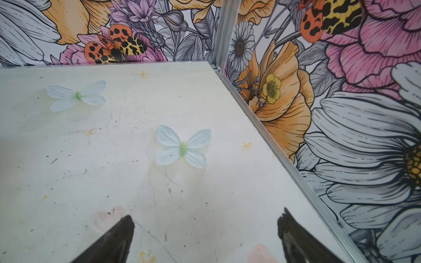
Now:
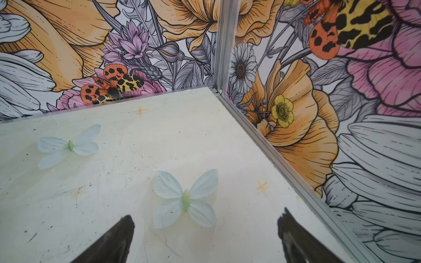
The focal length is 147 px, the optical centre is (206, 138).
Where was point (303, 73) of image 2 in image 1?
[292, 53]
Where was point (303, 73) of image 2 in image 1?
[292, 54]
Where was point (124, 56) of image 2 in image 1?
[130, 17]
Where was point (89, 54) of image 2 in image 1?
[96, 10]
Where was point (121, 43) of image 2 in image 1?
[128, 3]
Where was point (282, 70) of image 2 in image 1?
[276, 50]
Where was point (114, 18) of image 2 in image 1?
out of view
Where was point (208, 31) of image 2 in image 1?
[213, 5]
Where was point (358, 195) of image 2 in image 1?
[320, 158]
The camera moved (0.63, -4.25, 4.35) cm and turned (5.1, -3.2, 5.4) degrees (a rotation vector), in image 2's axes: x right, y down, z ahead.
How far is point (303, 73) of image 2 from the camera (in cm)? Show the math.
Match in image 1: (292, 54)
Lens distortion: small, but non-square pixels can throw off triangulation
Estimated depth ≈ 25.5 cm
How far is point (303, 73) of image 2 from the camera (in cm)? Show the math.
Match in image 1: (292, 54)
Lens distortion: small, but non-square pixels can throw off triangulation
Estimated depth ≈ 25.4 cm
